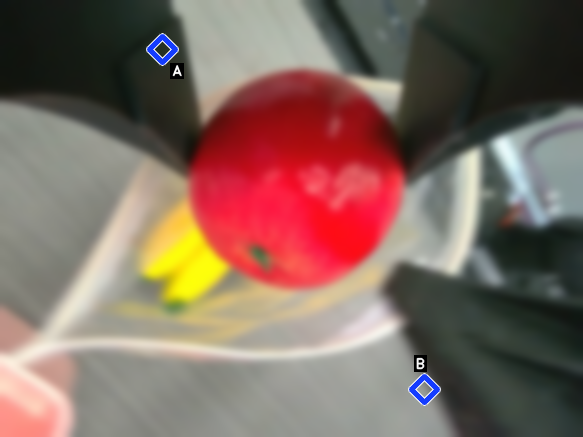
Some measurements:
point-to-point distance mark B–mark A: 48 cm
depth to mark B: 45 cm
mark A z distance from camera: 10 cm
